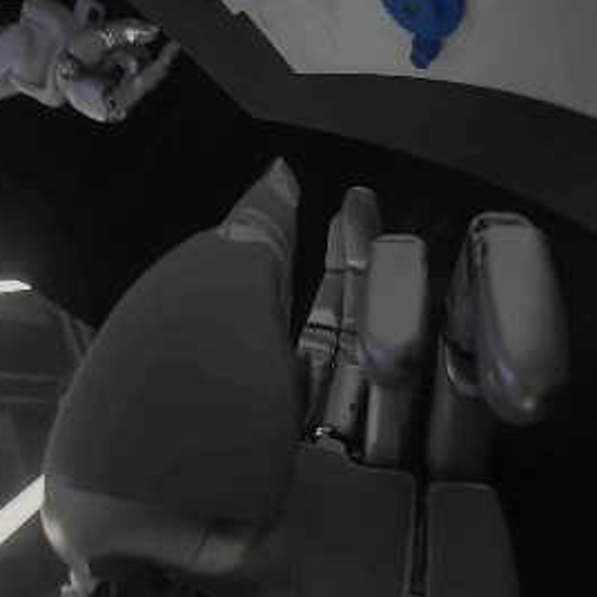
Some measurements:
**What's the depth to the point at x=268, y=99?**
54.1 centimetres.

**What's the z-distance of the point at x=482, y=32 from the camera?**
15.0 centimetres.

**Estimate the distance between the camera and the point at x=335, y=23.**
24.1 centimetres.

